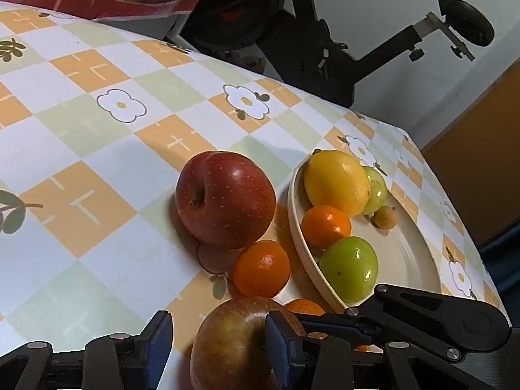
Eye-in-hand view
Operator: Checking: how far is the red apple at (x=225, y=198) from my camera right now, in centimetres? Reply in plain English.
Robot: Looking through the camera, the red apple at (x=225, y=198) is about 21.4 cm away.
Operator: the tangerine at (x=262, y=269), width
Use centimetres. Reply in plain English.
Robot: The physical width of the tangerine at (x=262, y=269) comes out to 4.2 cm.
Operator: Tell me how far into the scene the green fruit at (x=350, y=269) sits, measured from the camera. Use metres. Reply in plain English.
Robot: From the viewpoint of this photo, the green fruit at (x=350, y=269) is 0.255 m away.
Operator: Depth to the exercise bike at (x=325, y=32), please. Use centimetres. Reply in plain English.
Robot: Relative to the camera, the exercise bike at (x=325, y=32) sits at a depth of 98.9 cm.
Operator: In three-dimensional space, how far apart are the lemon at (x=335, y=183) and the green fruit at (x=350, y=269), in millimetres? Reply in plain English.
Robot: Measured in 3D, the distance from the lemon at (x=335, y=183) to the green fruit at (x=350, y=269) is 78 mm.
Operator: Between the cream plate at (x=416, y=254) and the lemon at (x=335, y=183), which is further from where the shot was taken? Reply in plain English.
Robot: Measured from the camera, the farther of the lemon at (x=335, y=183) and the cream plate at (x=416, y=254) is the cream plate.
